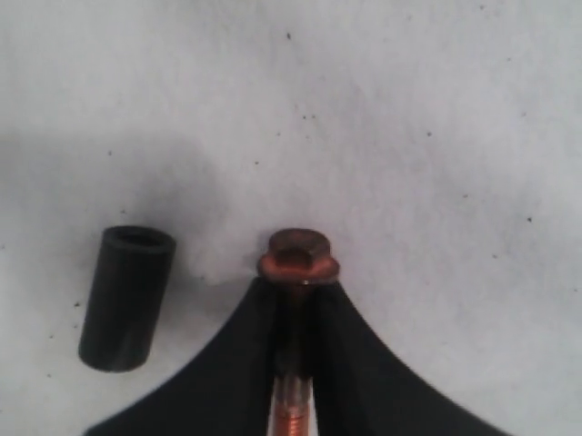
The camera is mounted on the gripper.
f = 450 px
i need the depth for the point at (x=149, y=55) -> Approximately 0.109 metres
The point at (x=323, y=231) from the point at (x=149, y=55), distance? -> Approximately 0.060 metres
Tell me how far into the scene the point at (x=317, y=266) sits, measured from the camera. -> Approximately 0.107 metres
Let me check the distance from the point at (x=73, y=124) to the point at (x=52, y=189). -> Approximately 0.018 metres
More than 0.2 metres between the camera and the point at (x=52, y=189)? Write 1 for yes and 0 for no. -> 0
